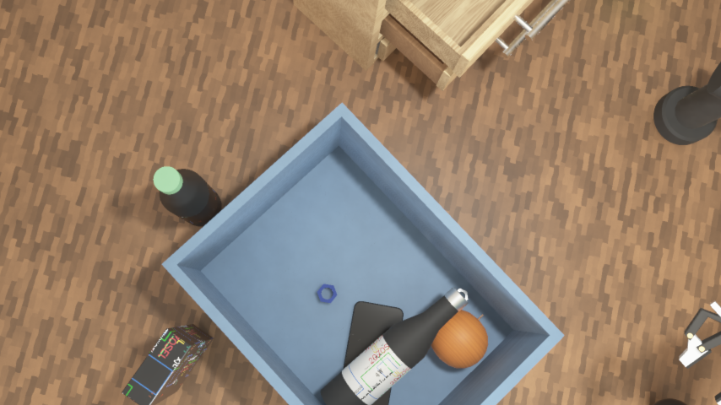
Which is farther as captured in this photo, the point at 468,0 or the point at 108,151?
the point at 108,151

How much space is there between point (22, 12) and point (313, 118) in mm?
470

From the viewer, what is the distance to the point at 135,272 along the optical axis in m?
1.017

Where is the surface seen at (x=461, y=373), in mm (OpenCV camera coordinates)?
(146, 247, 1018)

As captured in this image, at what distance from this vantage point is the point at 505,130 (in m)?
1.076

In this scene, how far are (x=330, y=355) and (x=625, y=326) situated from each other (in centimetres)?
43.6

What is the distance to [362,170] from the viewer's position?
105.3 cm

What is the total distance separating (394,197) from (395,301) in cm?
15.2

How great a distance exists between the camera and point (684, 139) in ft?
3.462

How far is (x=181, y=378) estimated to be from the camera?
0.943 meters

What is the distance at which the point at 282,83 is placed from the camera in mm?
1068

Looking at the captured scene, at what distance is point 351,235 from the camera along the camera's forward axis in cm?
103.8

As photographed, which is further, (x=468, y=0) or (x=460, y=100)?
(x=460, y=100)

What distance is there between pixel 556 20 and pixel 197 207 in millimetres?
628

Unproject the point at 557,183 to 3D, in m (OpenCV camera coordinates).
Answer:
(0.298, -0.029, 1.068)

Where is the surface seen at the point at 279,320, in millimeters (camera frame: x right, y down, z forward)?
(-116, 170, 1016)

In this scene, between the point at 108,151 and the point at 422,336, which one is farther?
the point at 108,151

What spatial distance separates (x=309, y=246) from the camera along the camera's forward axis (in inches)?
40.65

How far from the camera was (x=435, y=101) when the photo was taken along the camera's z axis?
42.38 inches

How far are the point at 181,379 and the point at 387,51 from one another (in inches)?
21.59

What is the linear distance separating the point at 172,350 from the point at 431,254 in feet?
1.312
